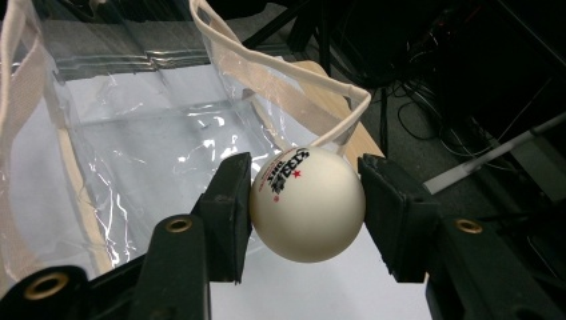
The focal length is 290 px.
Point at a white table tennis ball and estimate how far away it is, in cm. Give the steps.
Position in the image: (307, 198)
Edges: (250, 204), (365, 204)
Apparent size = 365 - 250 = 115 px
Physical size ≈ 3.6 cm
Depth = focal length * physical size / apparent size = 290 * 3.6 / 115 = 9.1 cm
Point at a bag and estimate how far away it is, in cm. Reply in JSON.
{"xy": [124, 123], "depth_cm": 35.4}
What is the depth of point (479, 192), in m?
1.505
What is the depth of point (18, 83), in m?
0.169
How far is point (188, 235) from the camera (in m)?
0.065
